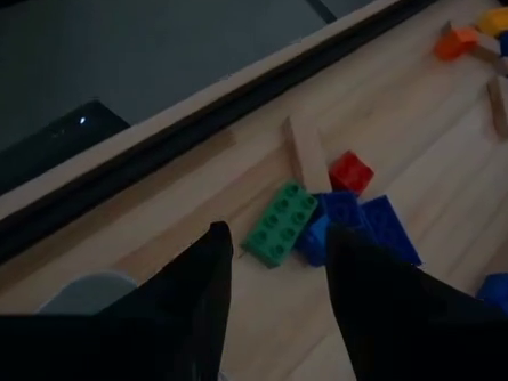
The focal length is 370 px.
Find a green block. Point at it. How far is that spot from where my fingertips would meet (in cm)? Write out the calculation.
Where the fingertips would meet: at (283, 243), depth ~ 11.0 cm
Green block: at (271, 240), depth ~ 27.5 cm
Ahead = object depth - fingertip depth = 27.5 - 11.0 = 16.5 cm
Right of the fingertips ~ 0.6 cm
Down from the fingertips ~ 2.6 cm
Straight-line distance = sqrt(ahead**2 + right**2 + down**2) = sqrt(16.5**2 + 0.6**2 + 2.6**2) = 16.7 cm
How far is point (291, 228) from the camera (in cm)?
27.8
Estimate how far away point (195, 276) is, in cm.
7.1
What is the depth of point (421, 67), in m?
0.429
